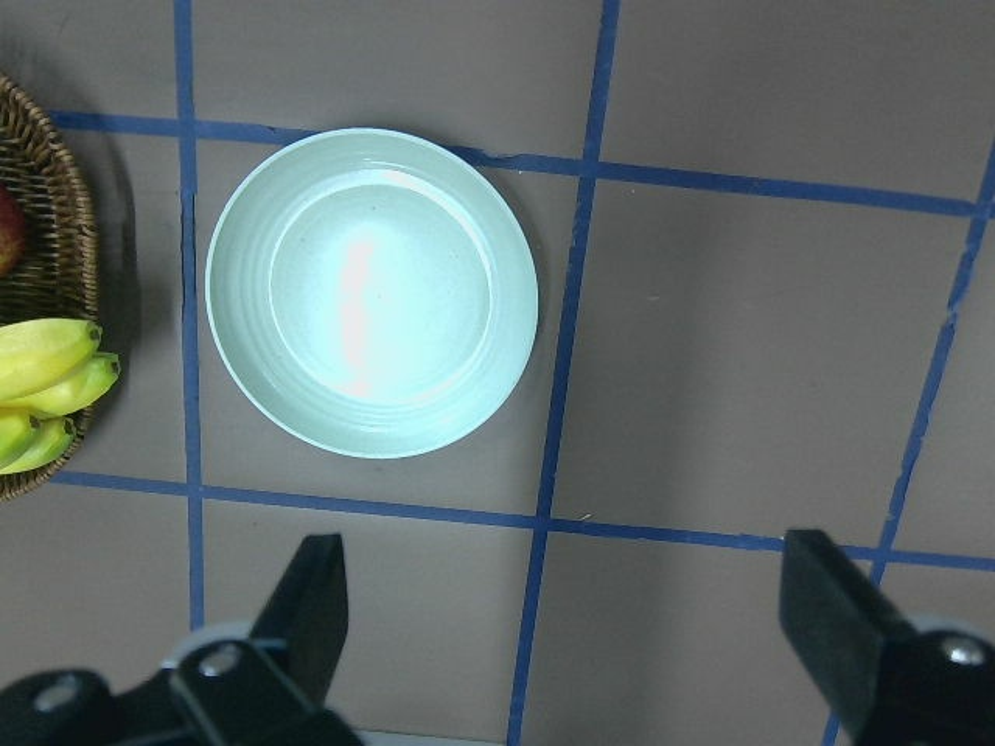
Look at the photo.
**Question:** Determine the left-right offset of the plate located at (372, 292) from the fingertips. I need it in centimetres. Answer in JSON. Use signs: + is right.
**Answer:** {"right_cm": -10.2}

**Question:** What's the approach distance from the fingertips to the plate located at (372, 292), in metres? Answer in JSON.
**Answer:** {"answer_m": 0.293}

